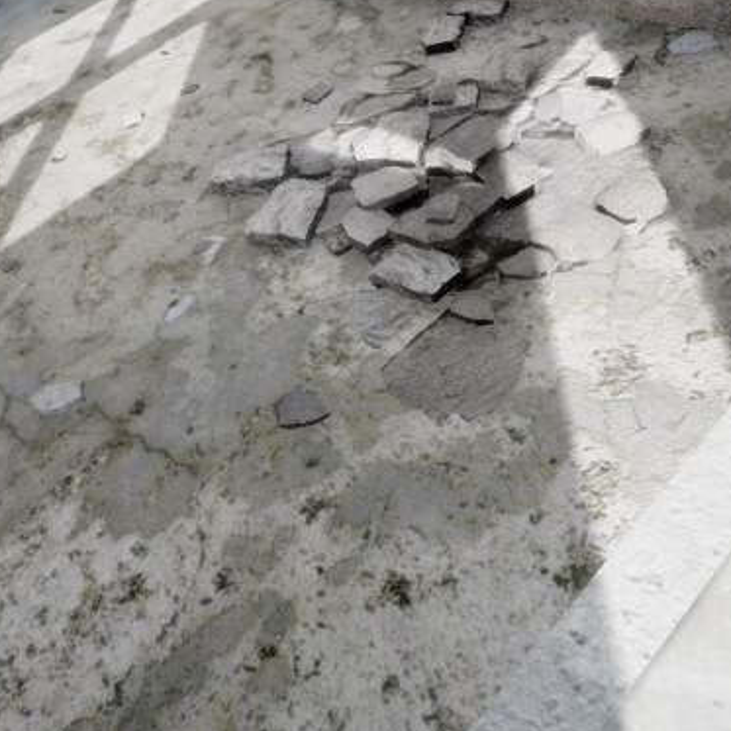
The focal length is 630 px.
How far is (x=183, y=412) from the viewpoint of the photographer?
2.17m

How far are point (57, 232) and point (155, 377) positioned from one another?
127 centimetres

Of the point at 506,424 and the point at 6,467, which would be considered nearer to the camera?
the point at 506,424

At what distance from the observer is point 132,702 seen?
61.2 inches

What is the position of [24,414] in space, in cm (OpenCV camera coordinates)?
(-128, 19, 232)

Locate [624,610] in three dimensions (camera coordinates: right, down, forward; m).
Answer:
(0.62, 0.59, 1.48)

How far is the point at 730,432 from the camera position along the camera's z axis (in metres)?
1.73

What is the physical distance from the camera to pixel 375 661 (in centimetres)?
151

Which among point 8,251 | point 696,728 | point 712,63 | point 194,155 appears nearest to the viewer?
point 696,728

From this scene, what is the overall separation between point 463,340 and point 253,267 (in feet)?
3.22

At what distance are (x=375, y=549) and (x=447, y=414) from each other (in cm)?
49

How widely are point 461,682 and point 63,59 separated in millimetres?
4830

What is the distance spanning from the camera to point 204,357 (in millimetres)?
2324

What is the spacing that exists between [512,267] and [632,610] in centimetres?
122

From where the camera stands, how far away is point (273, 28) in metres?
4.11

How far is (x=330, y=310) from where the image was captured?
2340mm

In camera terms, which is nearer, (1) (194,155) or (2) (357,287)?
(2) (357,287)

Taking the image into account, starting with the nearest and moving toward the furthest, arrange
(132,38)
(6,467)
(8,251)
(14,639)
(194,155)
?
(14,639)
(6,467)
(8,251)
(194,155)
(132,38)

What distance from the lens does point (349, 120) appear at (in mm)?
3183

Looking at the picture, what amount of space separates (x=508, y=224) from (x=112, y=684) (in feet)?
6.66

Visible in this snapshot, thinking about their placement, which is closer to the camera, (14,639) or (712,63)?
(14,639)

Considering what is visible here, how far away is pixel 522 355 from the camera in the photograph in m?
2.03

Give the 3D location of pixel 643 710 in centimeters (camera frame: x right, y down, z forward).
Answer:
(65, 81, 142)
